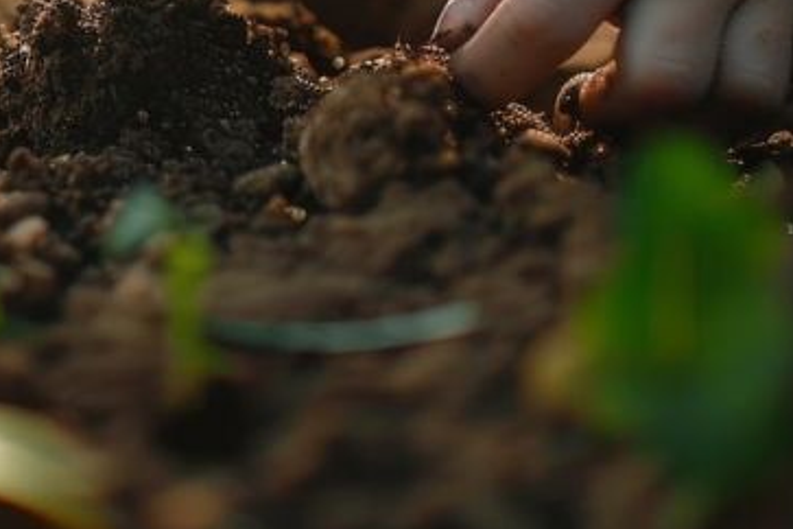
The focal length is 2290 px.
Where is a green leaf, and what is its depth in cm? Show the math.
Location: (691, 324)
Edge pixels: (678, 136), (704, 495)
Size in pixels = √((704 - 678)² + (495 - 136)²) = 360 px
True size ≈ 3.7 cm
Distance = focal length · true size / size in pixels = 2290 · 3.7 / 360 = 23.5 cm
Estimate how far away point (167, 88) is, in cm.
35.8
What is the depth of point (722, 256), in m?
0.238
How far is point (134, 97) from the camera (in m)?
0.356
